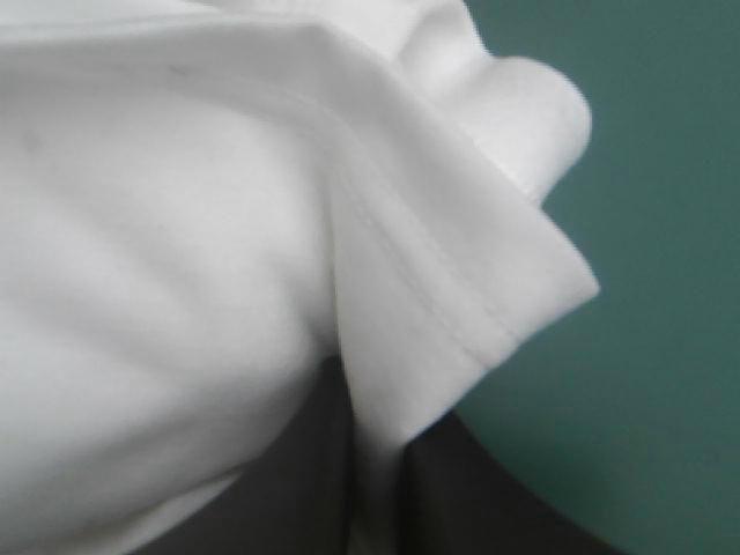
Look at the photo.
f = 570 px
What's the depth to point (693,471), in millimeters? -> 130 mm
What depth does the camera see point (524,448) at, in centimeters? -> 13.0 cm
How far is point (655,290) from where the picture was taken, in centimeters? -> 13.5 cm
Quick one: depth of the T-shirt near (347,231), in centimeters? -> 11.5 cm
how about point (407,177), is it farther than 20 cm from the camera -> no
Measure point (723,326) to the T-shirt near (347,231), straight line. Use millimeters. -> 91 mm
